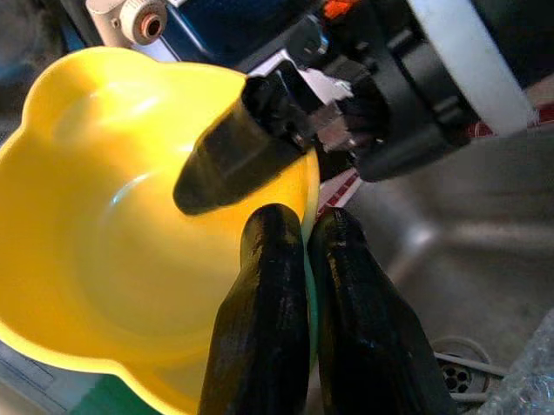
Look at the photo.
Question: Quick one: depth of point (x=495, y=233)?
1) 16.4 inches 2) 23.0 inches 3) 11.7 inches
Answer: 1) 16.4 inches

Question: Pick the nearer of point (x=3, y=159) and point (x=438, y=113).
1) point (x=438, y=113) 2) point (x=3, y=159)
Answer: 1) point (x=438, y=113)

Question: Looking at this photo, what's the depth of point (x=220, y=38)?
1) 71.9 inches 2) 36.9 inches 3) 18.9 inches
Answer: 3) 18.9 inches

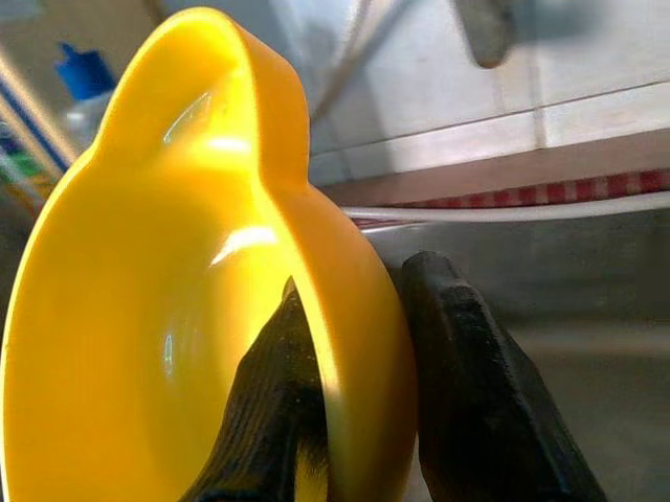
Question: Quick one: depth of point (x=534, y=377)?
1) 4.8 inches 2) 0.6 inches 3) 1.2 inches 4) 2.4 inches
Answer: 4) 2.4 inches

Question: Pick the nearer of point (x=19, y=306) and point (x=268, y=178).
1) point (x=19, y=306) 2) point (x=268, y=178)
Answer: 2) point (x=268, y=178)

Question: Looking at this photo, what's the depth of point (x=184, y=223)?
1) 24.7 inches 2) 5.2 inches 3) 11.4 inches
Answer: 2) 5.2 inches

